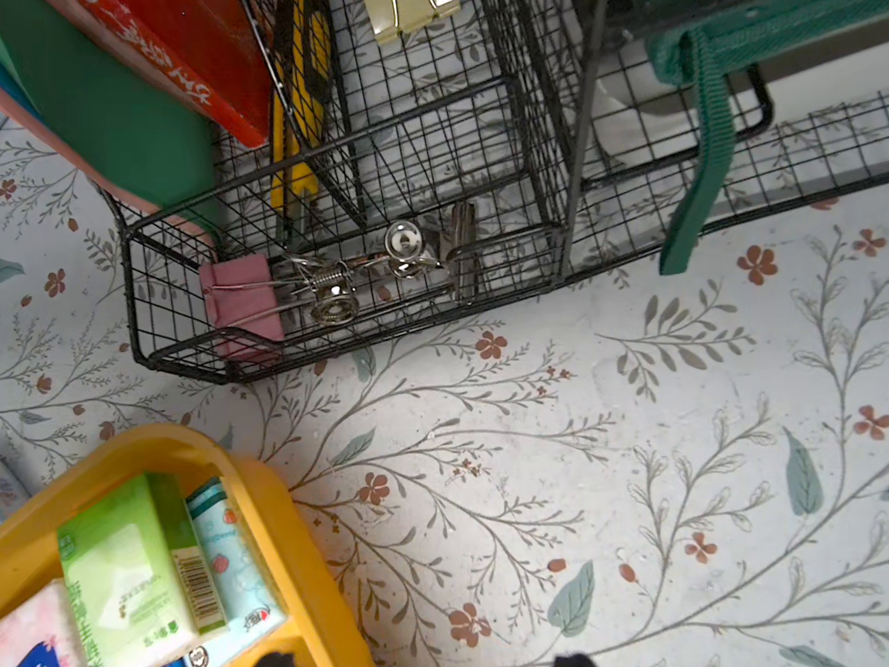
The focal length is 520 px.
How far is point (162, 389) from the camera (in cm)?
31.3
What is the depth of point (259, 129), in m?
0.295
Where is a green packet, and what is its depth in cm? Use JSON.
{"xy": [140, 584], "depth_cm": 22.5}
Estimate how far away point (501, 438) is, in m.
0.264
